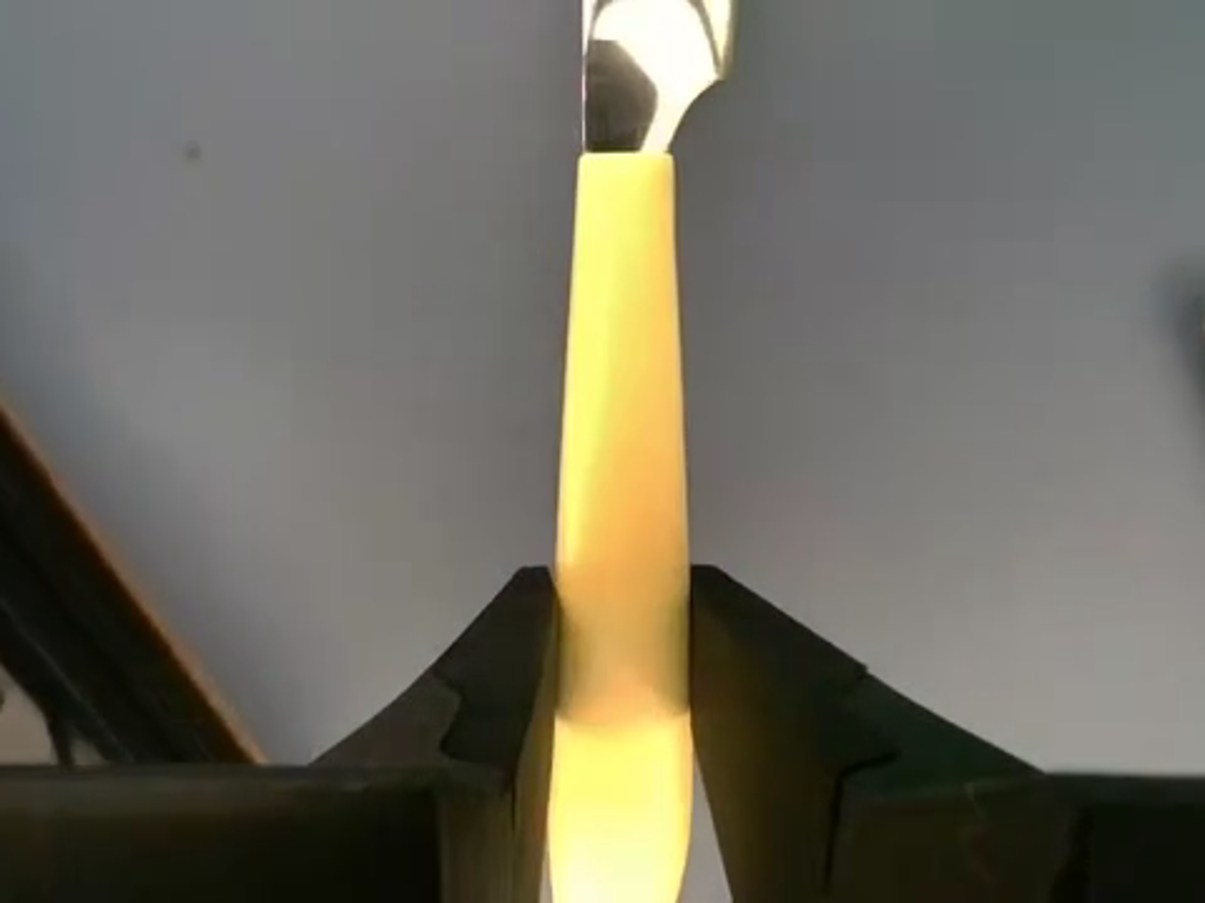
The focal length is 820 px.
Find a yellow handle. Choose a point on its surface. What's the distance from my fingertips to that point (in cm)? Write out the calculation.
Where the fingertips would meet: at (615, 601), depth ~ 11.0 cm
Yellow handle: at (623, 743), depth ~ 9.4 cm
Ahead = object depth - fingertip depth = 9.4 - 11.0 = -1.6 cm
Right of the fingertips ~ 0.0 cm
Down from the fingertips ~ 1.4 cm
Straight-line distance = sqrt(ahead**2 + right**2 + down**2) = sqrt((-1.6)**2 + 0.0**2 + 1.4**2) = 2.1 cm
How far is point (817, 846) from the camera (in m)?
0.07
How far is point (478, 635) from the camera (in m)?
0.08
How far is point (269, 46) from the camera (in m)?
0.10
